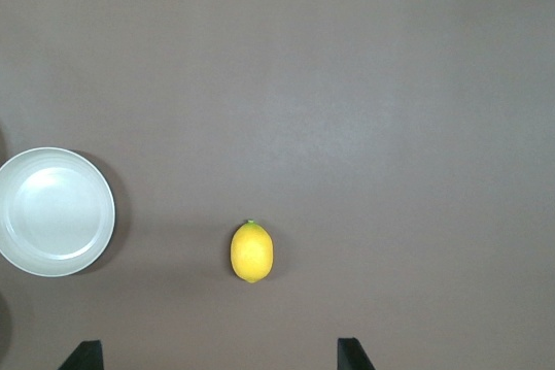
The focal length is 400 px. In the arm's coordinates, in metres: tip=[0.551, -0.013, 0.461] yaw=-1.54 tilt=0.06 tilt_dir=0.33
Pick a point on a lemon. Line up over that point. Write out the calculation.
Lemon: at (251, 250)
Where the gripper would land: (242, 218)
Gap right in the image: about 0.013 m
Gap up in the image: about -0.038 m
Image right, in the arm's axes = (cos(yaw), sin(yaw)) = (cos(-1.54), sin(-1.54)) = (0.031, -1.000)
Image up, in the arm's axes = (-sin(yaw), cos(yaw)) = (1.000, 0.031)
Move = gap right * image right + gap up * image up = 0.013 * (0.031, -1.000) + (-0.038) * (1.000, 0.031) = (-0.038, -0.014) m
New position = tip + move = (0.551, -0.013) + (-0.038, -0.014) = (0.513, -0.027) m
Distance to move = sqrt((-0.038)^2 + (-0.014)^2) = 0.040 m
Already lined up (within 0.02 m)? 0.040 >= 0.02, so no
